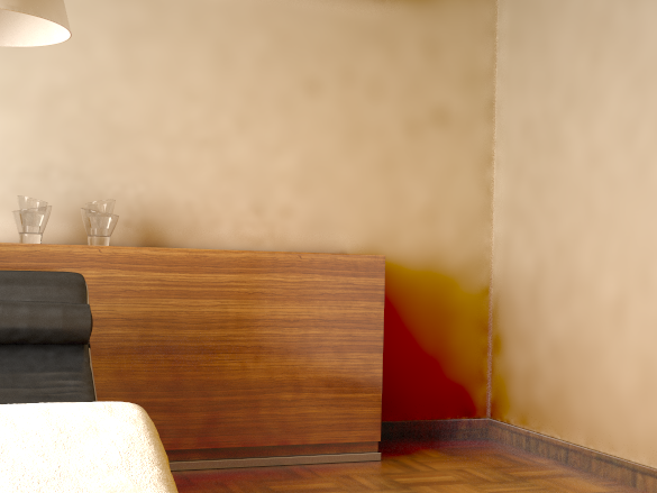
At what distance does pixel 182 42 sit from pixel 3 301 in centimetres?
180

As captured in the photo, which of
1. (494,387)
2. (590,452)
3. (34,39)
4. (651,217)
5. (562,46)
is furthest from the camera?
(494,387)

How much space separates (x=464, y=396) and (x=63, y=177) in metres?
2.22

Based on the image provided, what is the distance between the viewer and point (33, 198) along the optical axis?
4264 mm

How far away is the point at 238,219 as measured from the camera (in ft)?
15.0

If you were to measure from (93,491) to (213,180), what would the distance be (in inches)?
106

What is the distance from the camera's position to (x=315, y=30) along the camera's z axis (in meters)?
4.72

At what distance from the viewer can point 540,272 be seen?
4.63m

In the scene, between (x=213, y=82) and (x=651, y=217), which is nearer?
(x=651, y=217)

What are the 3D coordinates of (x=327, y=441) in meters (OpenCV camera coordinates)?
(0.00, 0.83, 4.26)

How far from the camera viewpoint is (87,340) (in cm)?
318

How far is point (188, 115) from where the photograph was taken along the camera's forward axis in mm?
4502

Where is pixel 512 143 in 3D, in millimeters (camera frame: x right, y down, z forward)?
(914, -513, 4897)

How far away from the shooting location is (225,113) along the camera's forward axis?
4.56 meters

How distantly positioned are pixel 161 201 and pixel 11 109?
0.75 meters

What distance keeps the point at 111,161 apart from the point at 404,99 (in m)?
1.47

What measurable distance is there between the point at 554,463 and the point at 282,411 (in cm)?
124

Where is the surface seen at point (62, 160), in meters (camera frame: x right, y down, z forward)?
(-1.15, -0.38, 4.31)

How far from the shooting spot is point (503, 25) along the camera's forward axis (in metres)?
5.01

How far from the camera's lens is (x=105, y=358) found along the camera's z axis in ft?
12.9

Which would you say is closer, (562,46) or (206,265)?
(206,265)

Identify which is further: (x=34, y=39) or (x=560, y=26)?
(x=560, y=26)

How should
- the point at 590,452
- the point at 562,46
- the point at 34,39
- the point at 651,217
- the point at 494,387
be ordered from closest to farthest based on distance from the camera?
the point at 34,39
the point at 651,217
the point at 590,452
the point at 562,46
the point at 494,387
